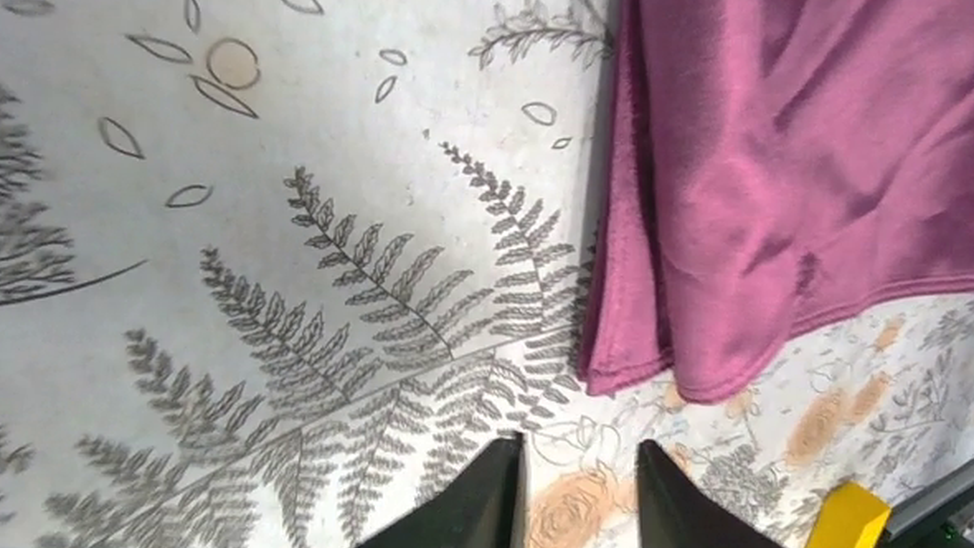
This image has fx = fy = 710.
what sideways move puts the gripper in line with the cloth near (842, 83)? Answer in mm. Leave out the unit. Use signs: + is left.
-75

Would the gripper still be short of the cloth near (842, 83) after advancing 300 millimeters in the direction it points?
No.

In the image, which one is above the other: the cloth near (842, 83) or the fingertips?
The cloth near (842, 83).

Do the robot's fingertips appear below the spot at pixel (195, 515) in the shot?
No.

